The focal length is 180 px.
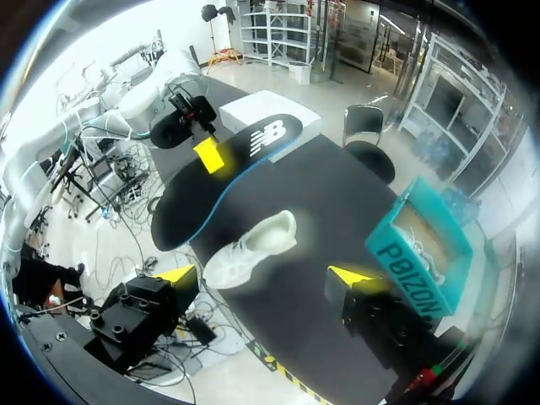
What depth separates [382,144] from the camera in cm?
178.9

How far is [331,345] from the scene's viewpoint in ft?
1.159

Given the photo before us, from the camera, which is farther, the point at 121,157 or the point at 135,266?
the point at 121,157

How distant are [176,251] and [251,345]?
2.966 feet

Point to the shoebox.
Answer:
[421,252]

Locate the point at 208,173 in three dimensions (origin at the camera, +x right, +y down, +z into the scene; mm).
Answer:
(-68, -39, 211)

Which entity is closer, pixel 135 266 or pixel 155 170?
pixel 135 266

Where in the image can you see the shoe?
(248, 245)

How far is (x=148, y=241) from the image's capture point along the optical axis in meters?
1.326

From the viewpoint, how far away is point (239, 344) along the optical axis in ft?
2.902

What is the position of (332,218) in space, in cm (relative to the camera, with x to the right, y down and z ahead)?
(22.2, 4.4, 54.7)

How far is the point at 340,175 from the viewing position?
2.062 feet

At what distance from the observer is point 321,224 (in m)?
0.539

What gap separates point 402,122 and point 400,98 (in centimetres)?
38.4

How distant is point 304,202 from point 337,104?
2.548 meters

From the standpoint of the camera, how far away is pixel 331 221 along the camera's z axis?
1.776ft

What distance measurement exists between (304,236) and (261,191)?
8.23 inches

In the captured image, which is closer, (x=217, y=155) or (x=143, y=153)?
(x=217, y=155)

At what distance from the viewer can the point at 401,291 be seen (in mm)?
403
